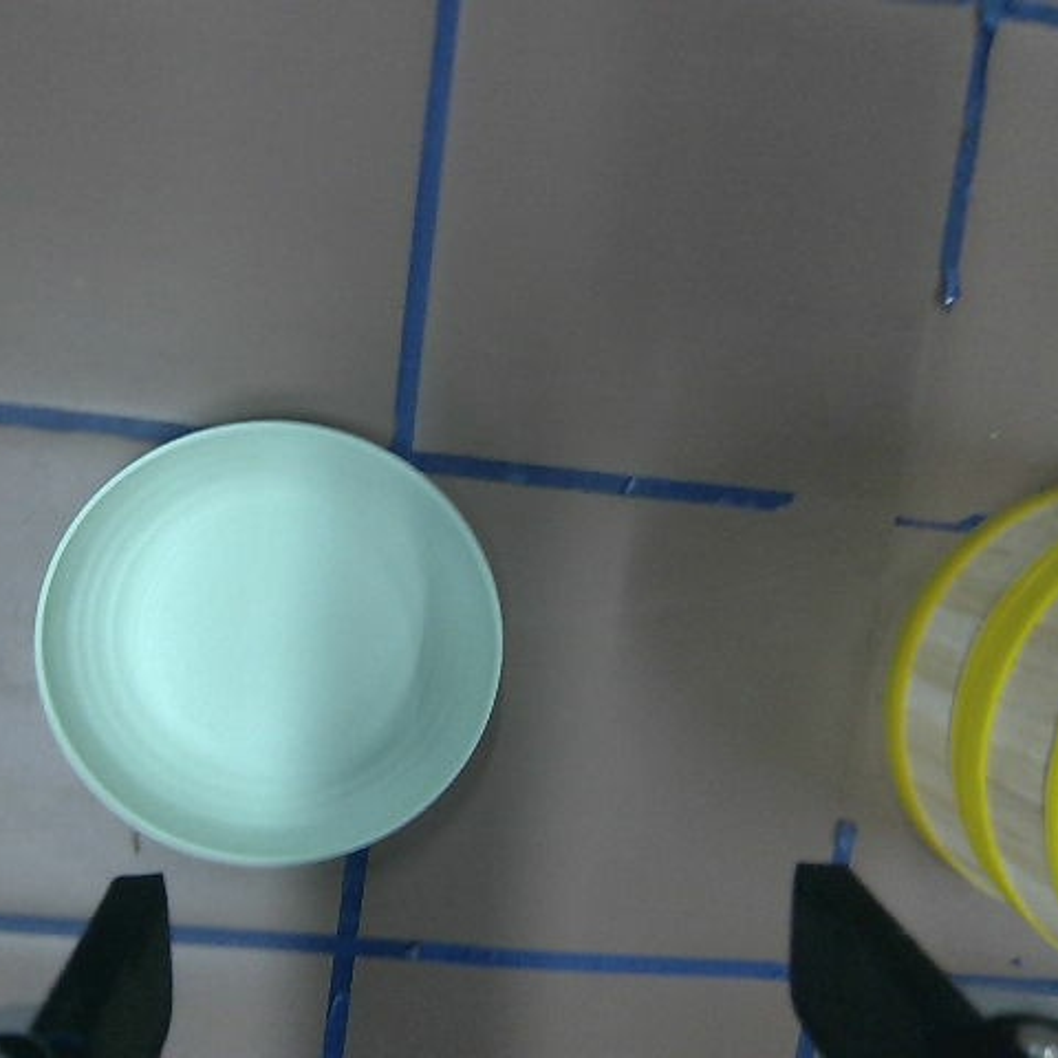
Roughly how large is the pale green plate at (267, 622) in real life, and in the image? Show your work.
Real size ≈ 21.0 cm
Opposite edges: (36, 642), (501, 642)
Size in the image = 501 − 36 = 465 px
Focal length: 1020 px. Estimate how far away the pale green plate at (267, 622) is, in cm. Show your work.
Distance = focal length × real size / size in the image = 1020 × 21.0 / 465 = 46.1 cm
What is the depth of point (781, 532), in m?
0.495
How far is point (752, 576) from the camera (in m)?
0.497
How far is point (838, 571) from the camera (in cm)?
50.1
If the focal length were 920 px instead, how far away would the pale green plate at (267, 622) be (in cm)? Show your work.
Distance = focal length × real size / size in the image = 920 × 21.0 / 465 = 41.5 cm
